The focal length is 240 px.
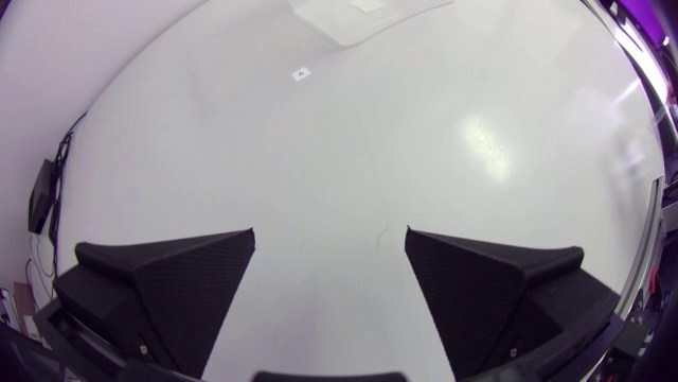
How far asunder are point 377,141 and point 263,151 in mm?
109

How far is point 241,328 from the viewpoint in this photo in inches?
6.87

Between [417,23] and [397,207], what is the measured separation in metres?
0.24

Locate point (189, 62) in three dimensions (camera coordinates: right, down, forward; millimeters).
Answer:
(-221, -175, 303)

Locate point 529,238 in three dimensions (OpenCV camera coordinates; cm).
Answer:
(18.6, 6.0, 15.9)

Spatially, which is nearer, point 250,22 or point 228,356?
point 228,356

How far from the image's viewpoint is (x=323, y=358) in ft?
0.52

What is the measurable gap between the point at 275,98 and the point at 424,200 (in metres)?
0.18

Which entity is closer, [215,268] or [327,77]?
[215,268]

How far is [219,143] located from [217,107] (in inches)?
2.03

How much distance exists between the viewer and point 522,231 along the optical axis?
0.16m

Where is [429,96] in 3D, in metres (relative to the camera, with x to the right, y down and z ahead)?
(0.102, -0.078, 0.221)

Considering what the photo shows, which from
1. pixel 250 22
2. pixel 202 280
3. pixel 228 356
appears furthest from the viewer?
pixel 250 22

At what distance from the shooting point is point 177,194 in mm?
228

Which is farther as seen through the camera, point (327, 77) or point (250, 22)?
point (250, 22)

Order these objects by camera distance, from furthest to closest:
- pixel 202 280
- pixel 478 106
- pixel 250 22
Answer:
pixel 250 22
pixel 478 106
pixel 202 280

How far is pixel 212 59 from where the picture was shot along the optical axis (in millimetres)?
292

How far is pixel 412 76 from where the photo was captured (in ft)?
0.76

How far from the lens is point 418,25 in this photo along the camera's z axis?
25.7cm

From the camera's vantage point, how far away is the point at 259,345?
0.17 metres

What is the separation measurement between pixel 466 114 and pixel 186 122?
12.61 inches

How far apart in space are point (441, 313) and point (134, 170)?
1.201ft

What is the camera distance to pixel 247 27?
0.999ft
